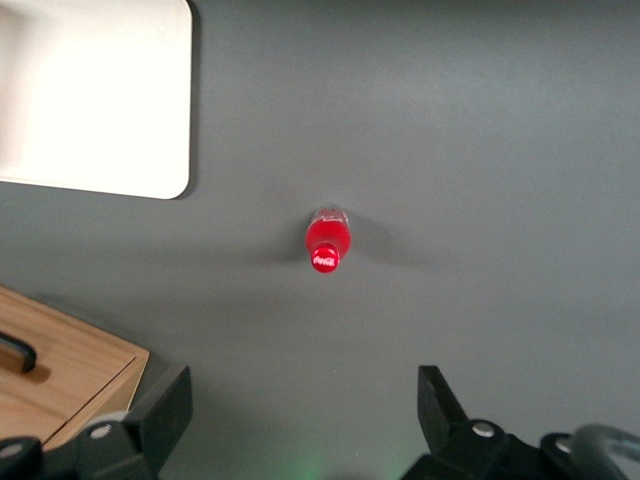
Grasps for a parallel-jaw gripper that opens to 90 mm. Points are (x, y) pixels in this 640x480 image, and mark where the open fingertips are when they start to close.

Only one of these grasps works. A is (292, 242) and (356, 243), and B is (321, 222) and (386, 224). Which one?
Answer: A

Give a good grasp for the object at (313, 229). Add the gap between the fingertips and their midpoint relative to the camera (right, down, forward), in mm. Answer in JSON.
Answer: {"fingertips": [[299, 244], [350, 251]], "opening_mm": 52, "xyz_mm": [0, 8, 393]}

